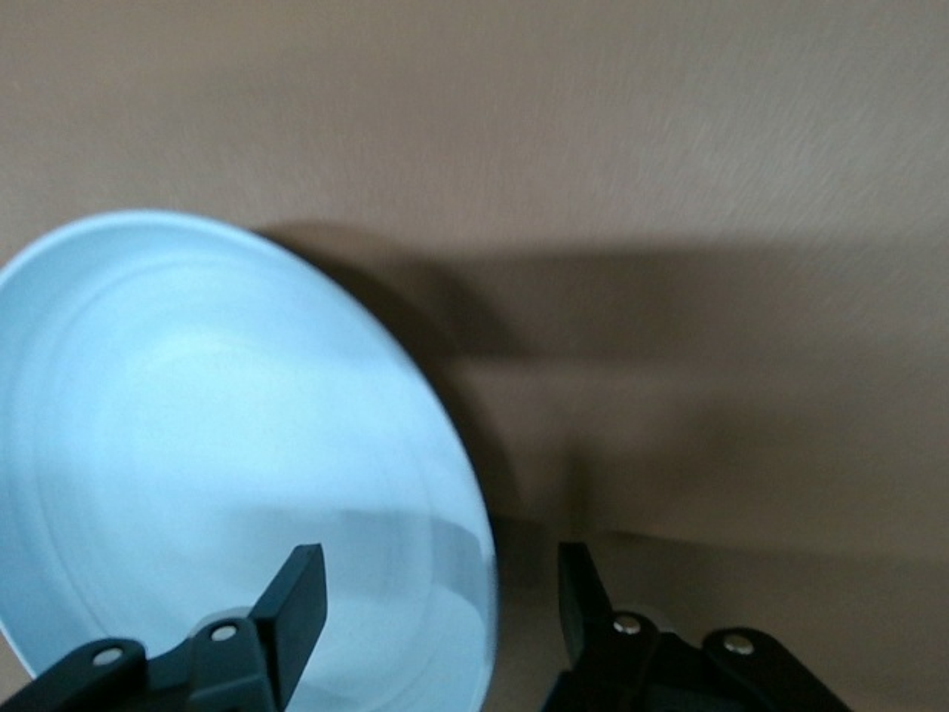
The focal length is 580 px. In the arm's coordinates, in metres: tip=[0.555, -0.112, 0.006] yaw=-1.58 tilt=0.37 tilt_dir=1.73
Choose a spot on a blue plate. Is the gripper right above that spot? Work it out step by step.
Blue plate: pixel (223, 444)
Where the gripper would land: (450, 555)
Gap right in the image ≈ -0.085 m
Gap up in the image ≈ 0.025 m
Image right, in the arm's axes = (cos(yaw), sin(yaw)) = (cos(-1.58), sin(-1.58)) = (-0.009, -1.000)
Image up, in the arm's axes = (-sin(yaw), cos(yaw)) = (1.000, -0.009)
Move = gap right × image right + gap up × image up = -0.085 × (-0.009, -1.000) + 0.025 × (1.000, -0.009) = (0.026, 0.085) m
Target = tip + move = (0.555, -0.112) + (0.026, 0.085) = (0.581, -0.027) m
Length of the move = √(0.026² + 0.085²) = 0.089 m
Lined up (within 0.02 m)? 0.089 ≥ 0.02, so no
